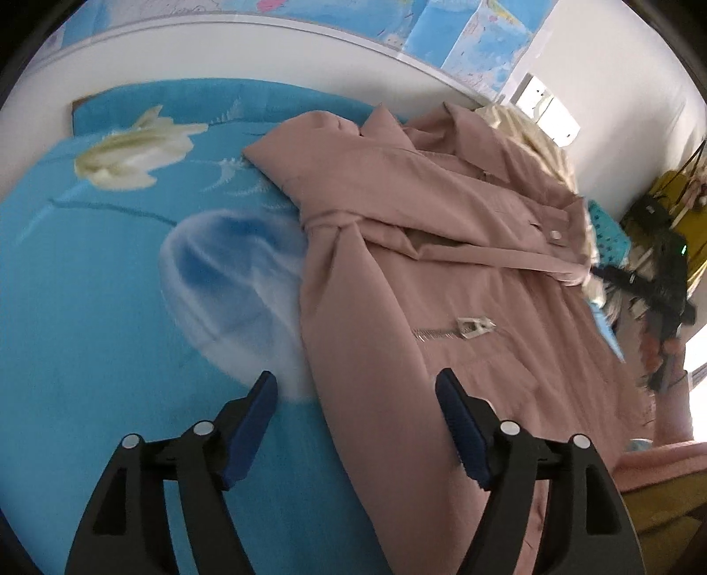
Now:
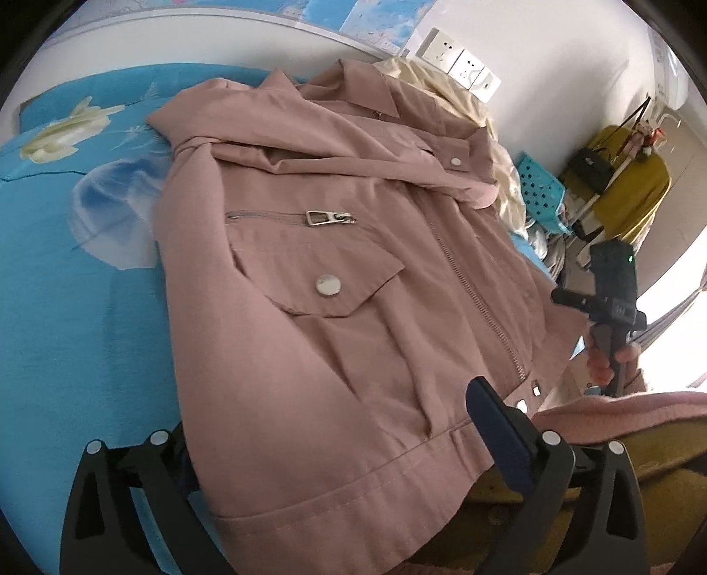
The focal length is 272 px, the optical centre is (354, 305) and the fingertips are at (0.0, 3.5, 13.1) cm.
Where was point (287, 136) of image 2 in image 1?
[430, 217]
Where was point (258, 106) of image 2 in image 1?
[398, 175]
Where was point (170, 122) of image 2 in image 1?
[283, 169]
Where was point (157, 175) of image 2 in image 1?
[285, 249]
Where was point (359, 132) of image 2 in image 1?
[489, 211]
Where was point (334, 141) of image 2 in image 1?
[470, 224]
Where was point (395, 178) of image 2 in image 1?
[518, 267]
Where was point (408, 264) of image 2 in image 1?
[537, 377]
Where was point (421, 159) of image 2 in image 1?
[536, 241]
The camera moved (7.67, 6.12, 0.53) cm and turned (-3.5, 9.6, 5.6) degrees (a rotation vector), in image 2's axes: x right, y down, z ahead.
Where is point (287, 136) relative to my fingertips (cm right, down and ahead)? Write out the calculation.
Same point in image 1: (430, 217)
Lens distortion: too large to triangulate
Estimated depth: about 19.5 cm
Right of the camera: about -5.7 cm
Down from the camera: about -14.4 cm
Offset = (right, down, depth) - fingertips = (-5.7, -14.4, 19.5) - (0.0, 3.5, 13.1) = (-5.7, -17.9, 6.4) cm
Would the fingertips close on that exact spot? no
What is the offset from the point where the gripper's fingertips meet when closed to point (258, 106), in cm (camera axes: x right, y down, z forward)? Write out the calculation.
Same point in image 1: (398, 175)
Lens distortion: too large to triangulate
Estimated depth: about 18.2 cm
Right of the camera: about -8.5 cm
Down from the camera: about -17.5 cm
Offset = (right, down, depth) - fingertips = (-8.5, -17.5, 18.2) - (0.0, 3.5, 13.1) = (-8.5, -21.0, 5.1) cm
Would the fingertips close on that exact spot? no
